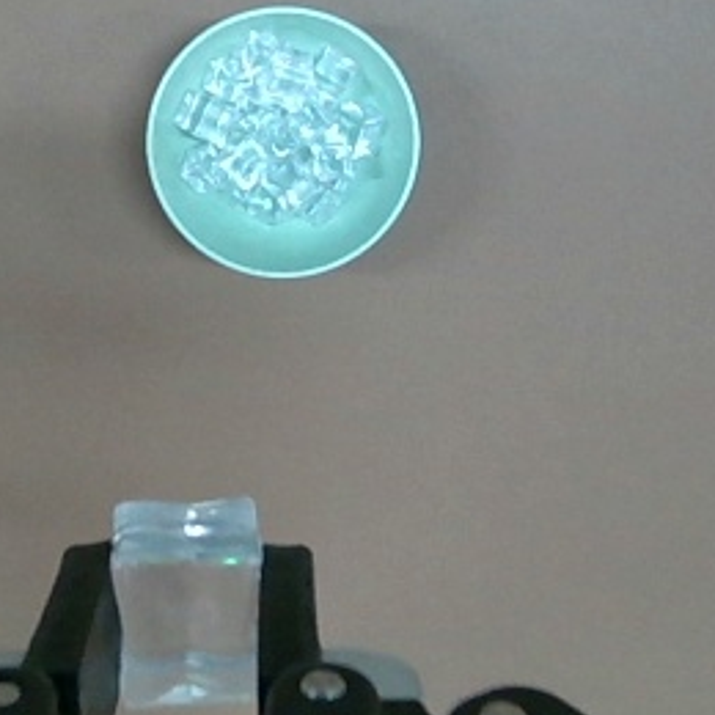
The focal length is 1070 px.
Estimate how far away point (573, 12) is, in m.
0.559
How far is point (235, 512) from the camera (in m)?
0.170
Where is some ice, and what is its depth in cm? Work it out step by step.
Pixel: (185, 562)
Edges: (187, 504), (187, 702)
Size in pixels = 702 - 504 = 198 px
Actual size ≈ 2.9 cm
Depth = focal length × actual size / size in pixels = 1070 × 2.9 / 198 = 15.7 cm
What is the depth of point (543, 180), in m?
0.576
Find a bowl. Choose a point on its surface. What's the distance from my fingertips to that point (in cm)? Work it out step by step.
Where the fingertips would meet: pixel (186, 603), depth ≈ 16.4 cm
Bowl: pixel (284, 251), depth ≈ 55.2 cm
Ahead = object depth - fingertip depth = 55.2 - 16.4 = 38.8 cm
Right of the fingertips ≈ 2.5 cm
Down from the fingertips ≈ -4.1 cm
Distance = √(ahead² + right² + down²) = √(38.8² + 2.5² + (-4.1)²) = 39.1 cm
